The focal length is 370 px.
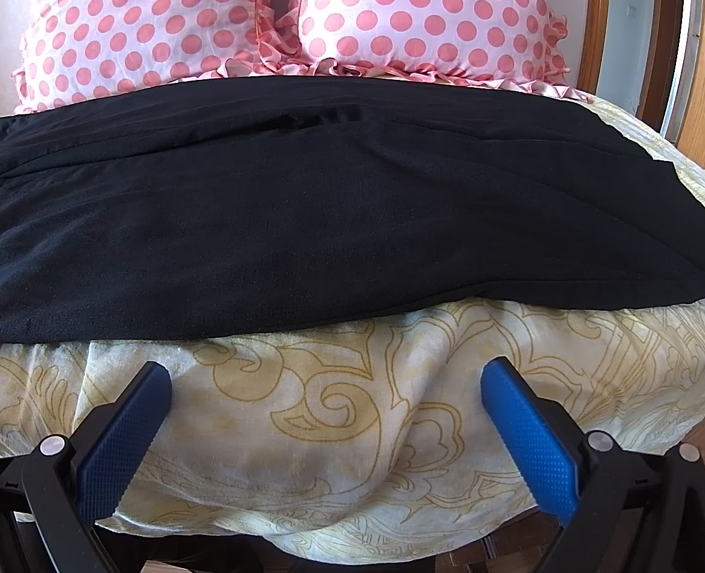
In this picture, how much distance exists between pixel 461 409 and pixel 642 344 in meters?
0.092

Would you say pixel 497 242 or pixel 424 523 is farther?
pixel 497 242

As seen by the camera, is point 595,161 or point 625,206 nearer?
point 625,206

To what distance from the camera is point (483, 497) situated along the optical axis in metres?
0.112

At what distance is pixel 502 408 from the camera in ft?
0.321

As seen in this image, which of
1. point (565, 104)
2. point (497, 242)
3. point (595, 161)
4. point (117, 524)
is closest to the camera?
point (117, 524)

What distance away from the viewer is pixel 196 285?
133 mm

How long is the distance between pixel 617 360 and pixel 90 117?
50.1 centimetres

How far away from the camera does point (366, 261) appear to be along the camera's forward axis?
0.455ft

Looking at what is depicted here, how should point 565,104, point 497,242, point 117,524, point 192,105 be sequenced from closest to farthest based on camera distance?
1. point 117,524
2. point 497,242
3. point 192,105
4. point 565,104

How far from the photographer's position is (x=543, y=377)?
0.114 m

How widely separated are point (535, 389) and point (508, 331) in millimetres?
24

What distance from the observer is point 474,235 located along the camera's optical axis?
14.7 cm

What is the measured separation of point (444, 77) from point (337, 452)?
473mm

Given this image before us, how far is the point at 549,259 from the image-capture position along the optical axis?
0.458ft

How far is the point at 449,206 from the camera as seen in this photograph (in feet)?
0.544

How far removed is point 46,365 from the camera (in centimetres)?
10.5

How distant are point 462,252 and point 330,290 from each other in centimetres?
5.3

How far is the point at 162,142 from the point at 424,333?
0.234 meters

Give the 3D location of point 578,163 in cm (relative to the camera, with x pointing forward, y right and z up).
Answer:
(23.4, 17.3, 8.8)

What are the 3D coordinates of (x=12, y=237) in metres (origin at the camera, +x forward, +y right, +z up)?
(0.156, -0.206, 0.025)

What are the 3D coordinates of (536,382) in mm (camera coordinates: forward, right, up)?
(113, 62, -33)

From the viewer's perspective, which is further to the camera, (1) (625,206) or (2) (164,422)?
(1) (625,206)
